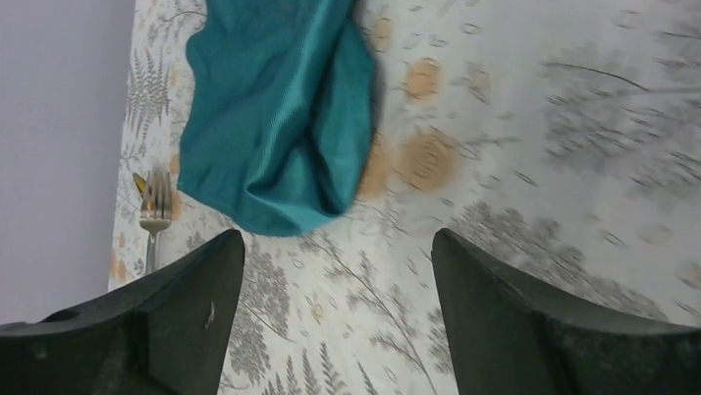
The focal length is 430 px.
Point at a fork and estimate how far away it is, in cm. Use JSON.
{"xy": [154, 213], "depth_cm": 40.0}
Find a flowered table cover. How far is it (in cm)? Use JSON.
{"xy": [563, 98], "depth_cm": 15.8}
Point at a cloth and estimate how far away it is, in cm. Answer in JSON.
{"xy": [276, 133], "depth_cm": 22.2}
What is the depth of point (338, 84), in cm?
21.9
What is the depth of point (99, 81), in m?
0.513
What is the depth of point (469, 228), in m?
0.185
